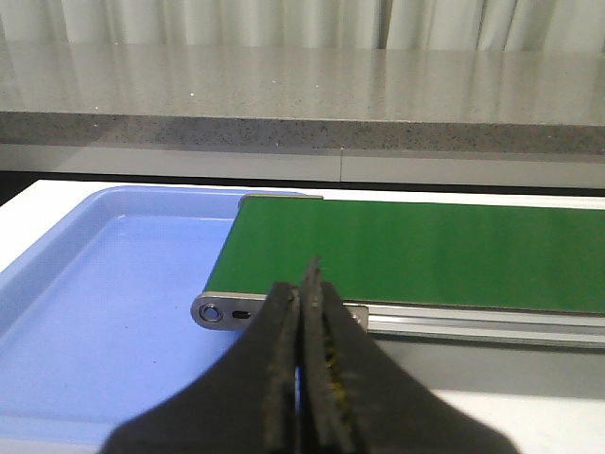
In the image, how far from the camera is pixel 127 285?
1.384 feet

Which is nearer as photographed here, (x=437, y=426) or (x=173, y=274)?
(x=437, y=426)

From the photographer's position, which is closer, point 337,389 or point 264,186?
point 337,389

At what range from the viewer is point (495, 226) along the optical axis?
39.1cm

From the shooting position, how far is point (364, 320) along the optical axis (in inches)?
11.79

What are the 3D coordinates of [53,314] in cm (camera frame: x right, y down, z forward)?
(-20.6, 8.9, 38.5)

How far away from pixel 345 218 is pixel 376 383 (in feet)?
1.089

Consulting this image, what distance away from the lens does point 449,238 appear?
37.2cm

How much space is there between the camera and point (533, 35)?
108.9 centimetres

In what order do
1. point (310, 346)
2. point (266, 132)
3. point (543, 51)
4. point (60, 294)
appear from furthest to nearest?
point (543, 51) > point (266, 132) > point (60, 294) > point (310, 346)

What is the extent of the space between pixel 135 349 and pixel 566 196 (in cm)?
55.1

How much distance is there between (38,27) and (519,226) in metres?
1.208

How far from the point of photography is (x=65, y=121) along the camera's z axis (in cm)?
59.9

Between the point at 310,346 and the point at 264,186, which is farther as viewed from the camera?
the point at 264,186

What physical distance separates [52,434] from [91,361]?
8.7cm

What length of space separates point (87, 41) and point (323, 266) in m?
1.067

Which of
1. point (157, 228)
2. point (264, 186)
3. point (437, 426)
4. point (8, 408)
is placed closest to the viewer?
point (437, 426)

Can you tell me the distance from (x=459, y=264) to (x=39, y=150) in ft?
1.828

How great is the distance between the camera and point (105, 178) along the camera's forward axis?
638mm

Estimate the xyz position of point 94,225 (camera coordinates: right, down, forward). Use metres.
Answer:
(-0.225, 0.021, 0.501)

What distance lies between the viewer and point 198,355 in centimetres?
34.6

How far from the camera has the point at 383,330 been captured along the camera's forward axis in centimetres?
30.5

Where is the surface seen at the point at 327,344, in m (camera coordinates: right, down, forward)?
(0.005, 0.027, 0.091)
